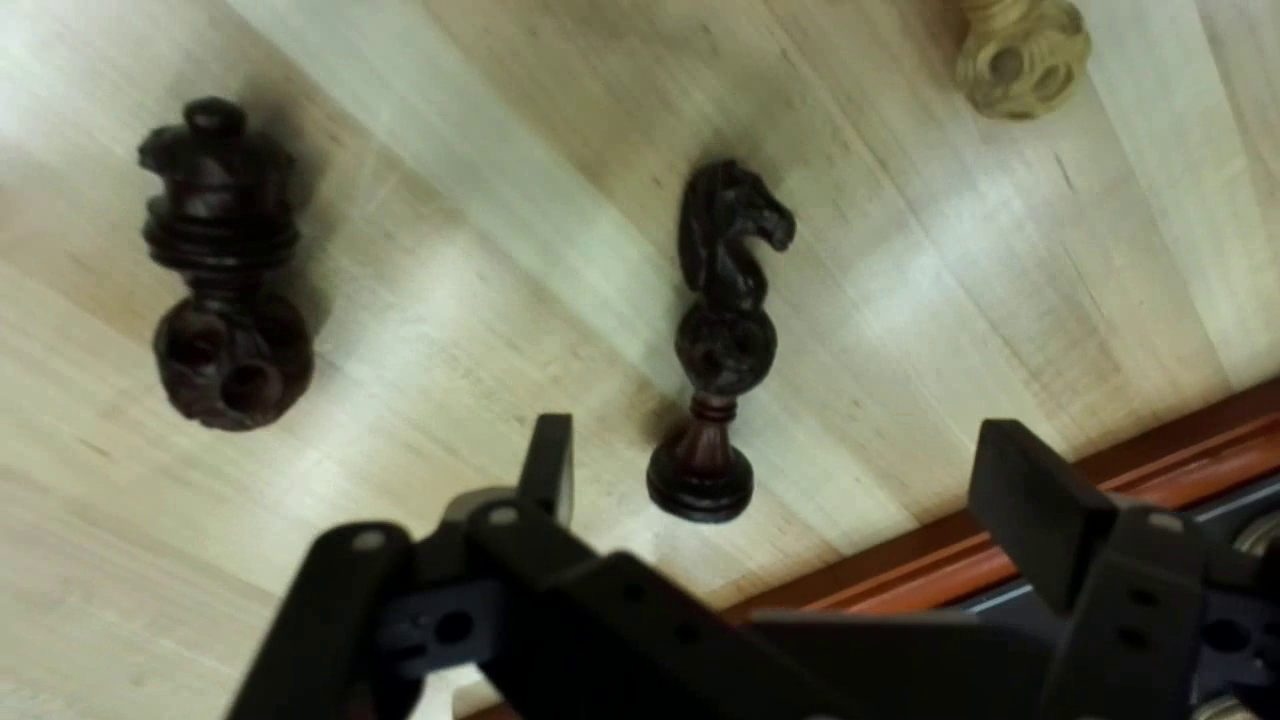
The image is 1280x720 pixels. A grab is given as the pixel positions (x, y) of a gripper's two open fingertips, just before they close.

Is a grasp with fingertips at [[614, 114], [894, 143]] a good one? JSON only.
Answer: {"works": false, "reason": "misses"}

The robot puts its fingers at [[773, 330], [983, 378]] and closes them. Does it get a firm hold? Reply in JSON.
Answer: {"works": false, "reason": "finger_hits_object"}

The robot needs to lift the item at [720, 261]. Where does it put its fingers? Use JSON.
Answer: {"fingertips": [[630, 329], [795, 336]]}

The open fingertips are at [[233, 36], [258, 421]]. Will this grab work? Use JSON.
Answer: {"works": true}

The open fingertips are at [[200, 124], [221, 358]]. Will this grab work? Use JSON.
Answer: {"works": false, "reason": "too_narrow"}

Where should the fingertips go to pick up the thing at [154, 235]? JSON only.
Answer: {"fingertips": [[117, 248], [360, 259]]}

